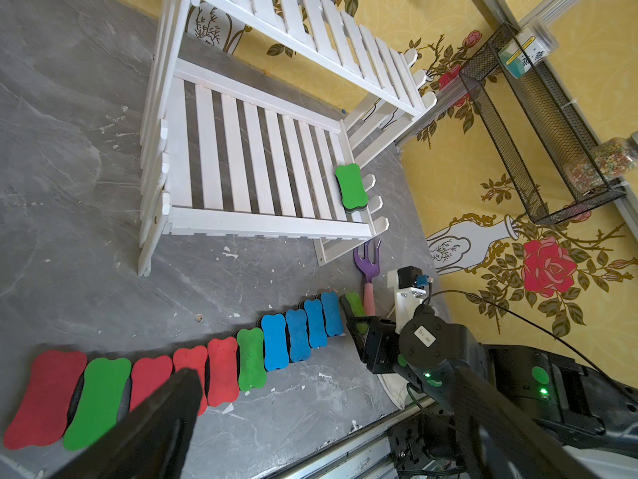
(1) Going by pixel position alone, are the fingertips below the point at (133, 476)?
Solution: no
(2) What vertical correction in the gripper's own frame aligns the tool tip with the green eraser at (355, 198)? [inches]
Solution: 2.1 in down
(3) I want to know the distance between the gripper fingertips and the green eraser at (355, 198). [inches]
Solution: 13.1 in
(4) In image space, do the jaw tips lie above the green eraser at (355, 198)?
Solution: no
